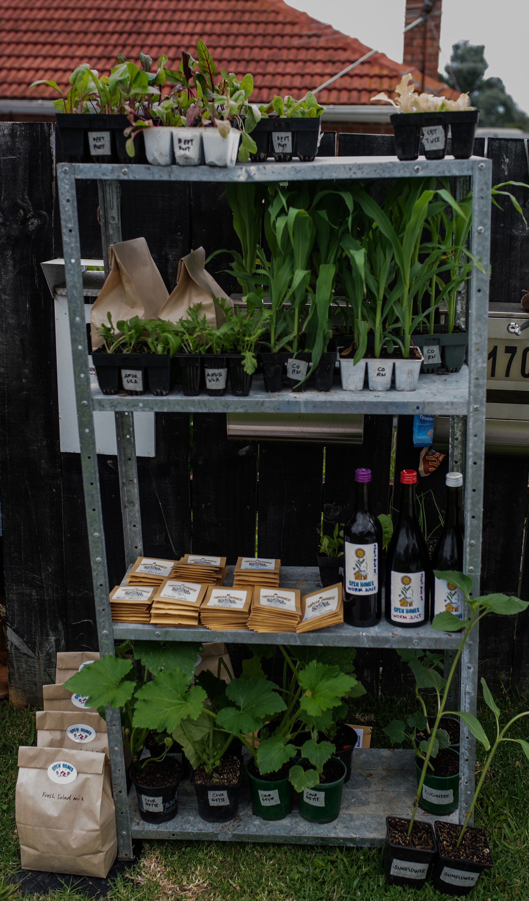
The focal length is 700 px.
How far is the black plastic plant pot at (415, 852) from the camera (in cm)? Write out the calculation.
Edges: (416, 820), (416, 888)
Actual size ~ 17.1 cm
Size in pixels = 888 - 820 = 68 px
Depth = focal length * actual size / size in pixels = 700 * 17.1 / 68 = 176.0 cm
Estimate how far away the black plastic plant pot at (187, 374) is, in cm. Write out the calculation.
Edges: (188, 354), (187, 396)
Actual size ~ 9.9 cm
Size in pixels = sqrt((188 - 187)**2 + (396 - 354)**2) = 42 px
Depth = focal length * actual size / size in pixels = 700 * 9.9 / 42 = 165.0 cm
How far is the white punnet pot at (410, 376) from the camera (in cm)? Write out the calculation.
Edges: (408, 358), (408, 391)
Actual size ~ 7.5 cm
Size in pixels = 391 - 358 = 33 px
Depth = focal length * actual size / size in pixels = 700 * 7.5 / 33 = 159.1 cm
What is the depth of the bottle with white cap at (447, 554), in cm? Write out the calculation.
Edges: (448, 472), (446, 611)
Actual size ~ 36.1 cm
Size in pixels = sqrt((448 - 446)**2 + (611 - 472)**2) = 139 px
Depth = focal length * actual size / size in pixels = 700 * 36.1 / 139 = 181.8 cm
